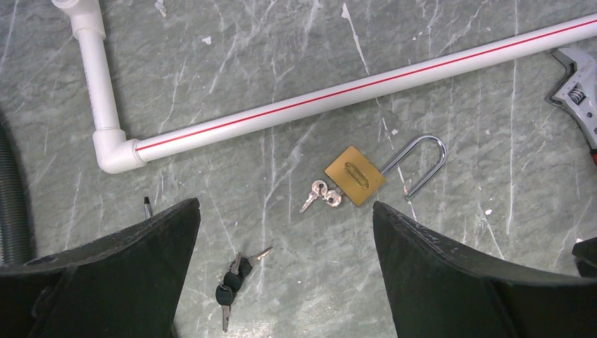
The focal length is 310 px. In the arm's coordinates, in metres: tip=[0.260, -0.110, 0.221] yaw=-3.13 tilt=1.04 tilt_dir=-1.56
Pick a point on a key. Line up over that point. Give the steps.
Key: at (317, 186)
Where the gripper would land: (293, 213)
Offset right in the image ≈ 0.028 m
Offset up in the image ≈ 0.031 m
Image right, in the arm's axes = (cos(yaw), sin(yaw)) = (cos(-3.13), sin(-3.13)) = (-1.000, -0.012)
Image up, in the arm's axes = (-sin(yaw), cos(yaw)) = (0.012, -1.000)
Move = offset right · image right + offset up · image up = 0.028 · (-1.000, -0.012) + 0.031 · (0.012, -1.000) = (-0.028, -0.031) m
New position = tip + move = (0.260, -0.110) + (-0.028, -0.031) = (0.232, -0.141) m
Distance to move = √((-0.028)² + (-0.031)²) = 0.042 m
Lined up before moving (within 0.02 m)? 0.042 ≥ 0.02, so no
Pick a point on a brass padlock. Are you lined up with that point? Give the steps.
Brass padlock: at (355, 175)
Where the gripper would land: (293, 213)
Offset right in the image ≈ 0.068 m
Offset up in the image ≈ 0.042 m
Image right, in the arm's axes = (cos(yaw), sin(yaw)) = (cos(-3.13), sin(-3.13)) = (-1.000, -0.012)
Image up, in the arm's axes = (-sin(yaw), cos(yaw)) = (0.012, -1.000)
Move = offset right · image right + offset up · image up = 0.068 · (-1.000, -0.012) + 0.042 · (0.012, -1.000) = (-0.067, -0.043) m
New position = tip + move = (0.260, -0.110) + (-0.067, -0.043) = (0.193, -0.153) m
Distance to move = √((-0.067)² + (-0.043)²) = 0.080 m
Lined up (within 0.02 m)? 0.080 ≥ 0.02, so no
